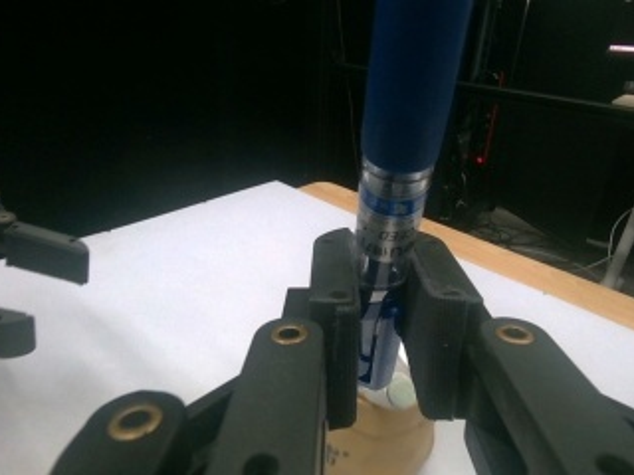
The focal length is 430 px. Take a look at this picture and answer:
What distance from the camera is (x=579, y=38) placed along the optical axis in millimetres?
1656

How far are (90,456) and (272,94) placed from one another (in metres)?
1.464

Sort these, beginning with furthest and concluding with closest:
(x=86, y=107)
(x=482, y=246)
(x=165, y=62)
(x=165, y=62) → (x=86, y=107) → (x=482, y=246)

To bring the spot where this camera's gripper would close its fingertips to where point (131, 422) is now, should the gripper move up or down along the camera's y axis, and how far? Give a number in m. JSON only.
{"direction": "down", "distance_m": 0.017}

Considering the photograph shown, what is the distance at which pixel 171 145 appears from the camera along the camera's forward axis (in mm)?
1205

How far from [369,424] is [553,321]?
0.846 ft

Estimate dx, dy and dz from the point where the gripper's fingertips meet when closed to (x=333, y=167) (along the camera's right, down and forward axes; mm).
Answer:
(51, -264, 1470)

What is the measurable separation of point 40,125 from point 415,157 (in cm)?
110.2

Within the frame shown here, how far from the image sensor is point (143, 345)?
1.081 feet

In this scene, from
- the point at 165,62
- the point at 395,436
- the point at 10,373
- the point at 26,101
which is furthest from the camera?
the point at 165,62

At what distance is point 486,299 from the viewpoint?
1.313 ft

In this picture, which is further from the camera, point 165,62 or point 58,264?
point 165,62

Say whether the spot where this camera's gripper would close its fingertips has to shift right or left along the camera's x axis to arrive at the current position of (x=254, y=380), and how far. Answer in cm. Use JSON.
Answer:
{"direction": "left", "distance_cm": 2.0}

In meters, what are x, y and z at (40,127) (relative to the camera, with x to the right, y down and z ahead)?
(-0.603, -0.240, 0.952)

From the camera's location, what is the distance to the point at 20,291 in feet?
1.255

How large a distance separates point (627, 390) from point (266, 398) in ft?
1.153

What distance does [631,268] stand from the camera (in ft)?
5.760

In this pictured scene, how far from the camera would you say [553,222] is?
178.7 centimetres

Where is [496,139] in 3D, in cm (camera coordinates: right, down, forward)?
(84.9, -46.4, 201.0)

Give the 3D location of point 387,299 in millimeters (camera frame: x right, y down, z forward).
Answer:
(15, 13, 89)

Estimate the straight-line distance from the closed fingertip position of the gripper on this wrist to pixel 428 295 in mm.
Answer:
38

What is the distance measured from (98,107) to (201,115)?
0.292 metres

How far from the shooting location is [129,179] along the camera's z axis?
1141 mm

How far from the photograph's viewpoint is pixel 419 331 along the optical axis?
0.265ft

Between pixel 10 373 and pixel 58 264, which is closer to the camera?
pixel 58 264

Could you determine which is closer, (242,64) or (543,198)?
(242,64)

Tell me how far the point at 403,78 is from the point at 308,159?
1536 millimetres
